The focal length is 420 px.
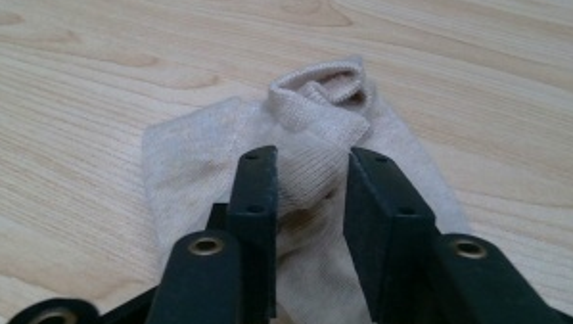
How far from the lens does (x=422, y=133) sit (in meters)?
0.180

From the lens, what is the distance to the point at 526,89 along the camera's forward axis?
195 mm

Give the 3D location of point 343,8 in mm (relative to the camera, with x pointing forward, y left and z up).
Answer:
(225, -31, 82)

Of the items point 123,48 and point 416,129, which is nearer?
point 416,129

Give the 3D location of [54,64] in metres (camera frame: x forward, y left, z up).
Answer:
(0.200, 0.113, 0.048)

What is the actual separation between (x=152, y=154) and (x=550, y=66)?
0.622 ft

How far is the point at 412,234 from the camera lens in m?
0.075

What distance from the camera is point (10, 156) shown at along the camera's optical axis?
0.561 ft

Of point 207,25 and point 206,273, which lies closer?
point 206,273

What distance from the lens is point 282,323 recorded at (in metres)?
0.127

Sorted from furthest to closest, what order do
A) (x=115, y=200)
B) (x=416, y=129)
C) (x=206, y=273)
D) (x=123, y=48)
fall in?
(x=123, y=48) > (x=416, y=129) > (x=115, y=200) > (x=206, y=273)

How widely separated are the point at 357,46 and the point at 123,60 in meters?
0.115

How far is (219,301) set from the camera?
57 mm

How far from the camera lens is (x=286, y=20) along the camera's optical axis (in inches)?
8.62

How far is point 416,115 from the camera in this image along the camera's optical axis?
0.185 metres

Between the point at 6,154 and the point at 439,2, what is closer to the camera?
the point at 6,154

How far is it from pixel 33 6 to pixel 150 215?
0.498 ft

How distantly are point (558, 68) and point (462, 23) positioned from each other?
1.97 inches

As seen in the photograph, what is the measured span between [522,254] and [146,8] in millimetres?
210

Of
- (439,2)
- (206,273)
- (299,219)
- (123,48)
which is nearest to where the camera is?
(206,273)

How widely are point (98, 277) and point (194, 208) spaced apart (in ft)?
0.140

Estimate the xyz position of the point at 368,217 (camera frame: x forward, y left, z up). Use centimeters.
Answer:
(8.6, -1.7, -1.1)

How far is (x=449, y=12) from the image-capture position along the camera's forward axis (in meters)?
0.224
